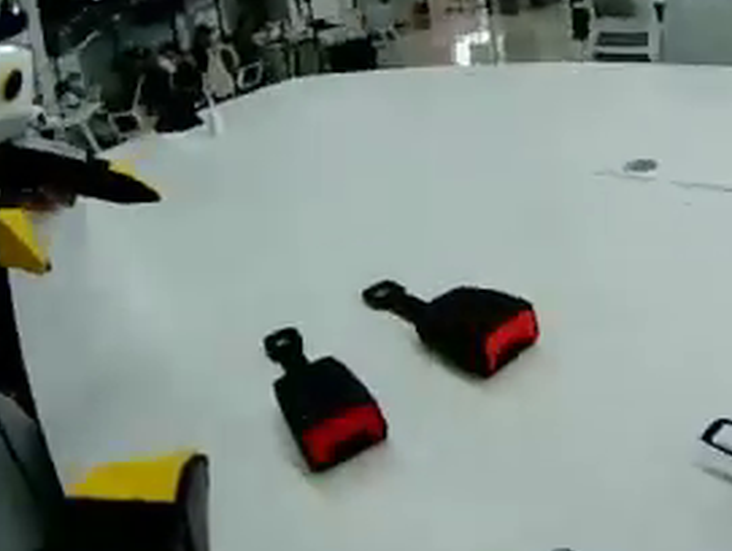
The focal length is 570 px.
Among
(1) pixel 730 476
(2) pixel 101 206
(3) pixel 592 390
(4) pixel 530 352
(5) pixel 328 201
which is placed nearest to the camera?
(1) pixel 730 476

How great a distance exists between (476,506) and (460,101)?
0.762 m

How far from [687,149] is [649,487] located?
1.721 feet

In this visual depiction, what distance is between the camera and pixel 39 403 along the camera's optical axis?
13.78 inches

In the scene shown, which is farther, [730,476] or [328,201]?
[328,201]

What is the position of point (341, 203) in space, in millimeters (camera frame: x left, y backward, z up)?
(25, -574, 71)

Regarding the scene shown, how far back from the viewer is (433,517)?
249 millimetres

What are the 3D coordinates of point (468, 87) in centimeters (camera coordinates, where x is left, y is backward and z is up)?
(-17.9, -98.0, 33.8)

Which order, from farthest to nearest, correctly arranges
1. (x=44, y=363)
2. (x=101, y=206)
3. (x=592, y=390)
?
(x=101, y=206) > (x=44, y=363) > (x=592, y=390)

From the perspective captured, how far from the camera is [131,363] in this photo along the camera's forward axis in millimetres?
382

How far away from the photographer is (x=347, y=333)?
1.259 feet

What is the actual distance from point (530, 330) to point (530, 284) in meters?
0.077

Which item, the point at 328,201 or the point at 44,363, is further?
the point at 328,201

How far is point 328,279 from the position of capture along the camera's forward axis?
0.448 metres

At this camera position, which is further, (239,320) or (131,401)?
(239,320)

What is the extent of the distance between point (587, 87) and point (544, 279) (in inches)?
25.98

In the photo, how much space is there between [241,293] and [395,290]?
0.125 m

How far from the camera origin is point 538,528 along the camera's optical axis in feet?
0.761

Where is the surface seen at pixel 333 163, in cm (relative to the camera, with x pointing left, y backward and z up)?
(4.2, -69.2, 13.5)

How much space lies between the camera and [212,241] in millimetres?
537

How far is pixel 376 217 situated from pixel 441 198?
0.072m

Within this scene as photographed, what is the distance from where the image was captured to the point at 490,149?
2.215 feet

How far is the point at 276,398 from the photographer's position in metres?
0.304
